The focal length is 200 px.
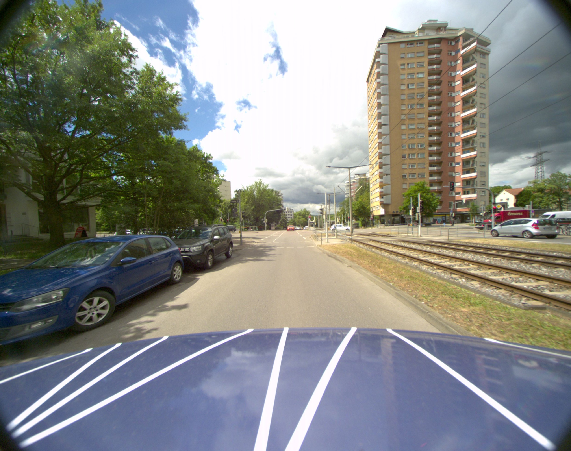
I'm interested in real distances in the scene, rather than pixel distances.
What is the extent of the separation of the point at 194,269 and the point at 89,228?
2303 cm

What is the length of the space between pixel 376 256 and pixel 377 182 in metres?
62.0

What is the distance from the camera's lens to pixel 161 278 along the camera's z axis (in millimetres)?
4987

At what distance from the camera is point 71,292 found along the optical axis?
2991 mm

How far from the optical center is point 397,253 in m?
11.4

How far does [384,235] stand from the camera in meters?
24.0

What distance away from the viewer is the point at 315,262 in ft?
28.5

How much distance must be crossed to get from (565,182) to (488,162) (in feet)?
154

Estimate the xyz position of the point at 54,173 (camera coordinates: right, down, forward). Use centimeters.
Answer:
(-1153, -269, 997)

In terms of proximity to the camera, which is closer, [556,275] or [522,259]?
[556,275]

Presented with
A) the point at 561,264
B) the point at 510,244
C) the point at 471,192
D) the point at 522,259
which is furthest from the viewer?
the point at 471,192

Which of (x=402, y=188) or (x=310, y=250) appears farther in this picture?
(x=402, y=188)

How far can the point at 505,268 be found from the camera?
6.93m

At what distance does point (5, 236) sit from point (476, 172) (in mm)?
82246

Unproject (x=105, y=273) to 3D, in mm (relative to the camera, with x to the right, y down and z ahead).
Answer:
(-3212, 804, 3560)

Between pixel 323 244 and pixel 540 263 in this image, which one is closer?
pixel 540 263

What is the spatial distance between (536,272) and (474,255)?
3.29 meters

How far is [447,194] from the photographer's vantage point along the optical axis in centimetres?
5626

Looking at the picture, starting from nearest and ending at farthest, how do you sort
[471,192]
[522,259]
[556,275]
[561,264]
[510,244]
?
[556,275] < [561,264] < [522,259] < [510,244] < [471,192]

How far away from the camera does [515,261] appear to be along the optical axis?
7.72 m

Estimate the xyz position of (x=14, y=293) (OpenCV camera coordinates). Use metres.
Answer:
(-3.81, 0.92, 2.81)

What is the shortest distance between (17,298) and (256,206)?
60.9 m

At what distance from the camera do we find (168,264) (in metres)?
5.32
